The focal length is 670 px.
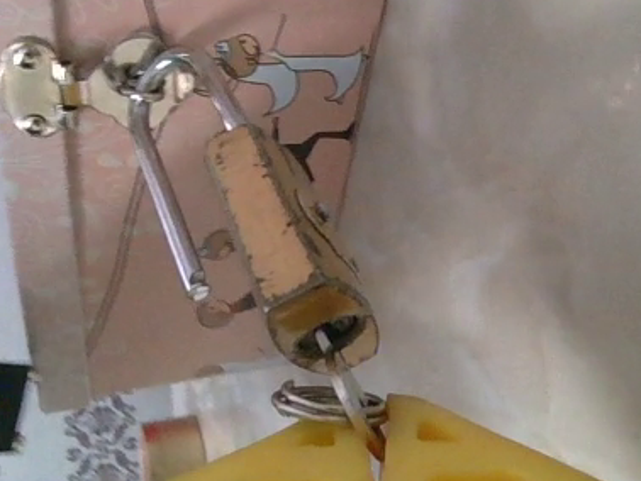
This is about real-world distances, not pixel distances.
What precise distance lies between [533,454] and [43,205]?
0.399 ft

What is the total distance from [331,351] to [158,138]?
8.2 cm

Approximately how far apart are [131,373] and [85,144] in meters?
0.083

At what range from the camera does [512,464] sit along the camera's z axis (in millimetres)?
73

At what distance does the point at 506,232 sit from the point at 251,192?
5.1cm

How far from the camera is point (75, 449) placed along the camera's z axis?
0.735 m

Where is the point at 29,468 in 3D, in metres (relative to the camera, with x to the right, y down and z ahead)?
(-0.296, 0.231, 0.720)

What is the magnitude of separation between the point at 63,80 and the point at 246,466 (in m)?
0.092

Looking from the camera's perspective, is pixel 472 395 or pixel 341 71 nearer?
pixel 472 395

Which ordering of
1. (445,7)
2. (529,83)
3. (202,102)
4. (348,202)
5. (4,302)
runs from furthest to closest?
(4,302) → (348,202) → (202,102) → (445,7) → (529,83)

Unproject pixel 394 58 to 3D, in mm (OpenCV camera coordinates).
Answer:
(17, -42, 152)

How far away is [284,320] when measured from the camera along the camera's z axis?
0.269 feet

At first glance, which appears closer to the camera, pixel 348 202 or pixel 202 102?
pixel 202 102

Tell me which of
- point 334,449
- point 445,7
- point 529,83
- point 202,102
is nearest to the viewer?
point 334,449

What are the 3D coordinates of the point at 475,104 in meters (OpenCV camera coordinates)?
(0.029, -0.026, 0.122)

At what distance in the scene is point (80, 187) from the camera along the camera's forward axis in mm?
155

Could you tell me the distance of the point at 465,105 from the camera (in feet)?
0.410

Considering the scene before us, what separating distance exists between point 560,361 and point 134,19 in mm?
103

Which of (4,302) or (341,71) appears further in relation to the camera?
(4,302)

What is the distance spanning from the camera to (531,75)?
105 millimetres

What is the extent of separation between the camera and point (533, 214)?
0.356 ft

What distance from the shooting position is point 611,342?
0.311ft

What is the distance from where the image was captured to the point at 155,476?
50.0 cm
